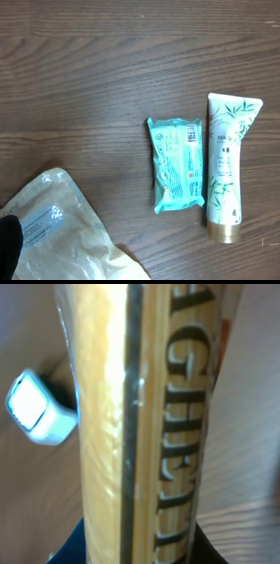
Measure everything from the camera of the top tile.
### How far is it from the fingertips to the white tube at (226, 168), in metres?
About 0.272 m from the white tube at (226, 168).

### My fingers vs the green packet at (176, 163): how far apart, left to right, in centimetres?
3.7 cm right, more or less.

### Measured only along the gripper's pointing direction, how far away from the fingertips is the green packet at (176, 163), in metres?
0.230 m or so.

